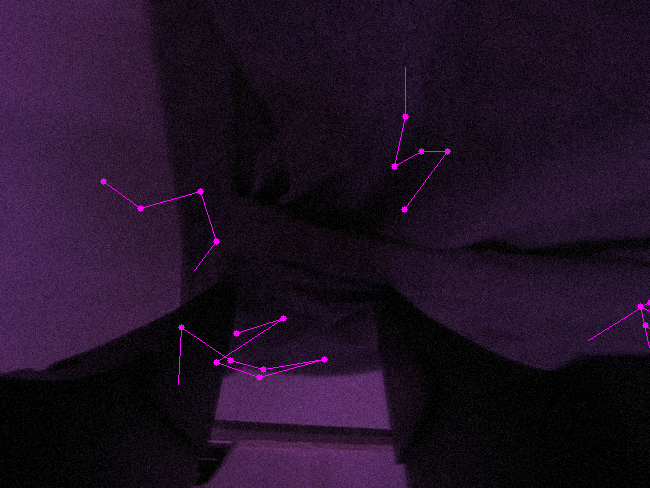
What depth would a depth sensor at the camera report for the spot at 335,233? 5.8 in
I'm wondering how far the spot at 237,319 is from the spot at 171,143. 2.9 in
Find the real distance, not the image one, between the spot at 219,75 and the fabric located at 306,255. 2.6 in
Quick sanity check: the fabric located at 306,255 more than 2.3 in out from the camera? yes
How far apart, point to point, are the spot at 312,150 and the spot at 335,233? 1.3 in
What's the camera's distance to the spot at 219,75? 4.7 in
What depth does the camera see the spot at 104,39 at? 4.0 in
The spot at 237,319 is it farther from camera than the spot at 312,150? yes
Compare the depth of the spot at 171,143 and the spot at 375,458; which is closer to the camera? the spot at 171,143
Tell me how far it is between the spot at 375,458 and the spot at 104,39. 14.8 in
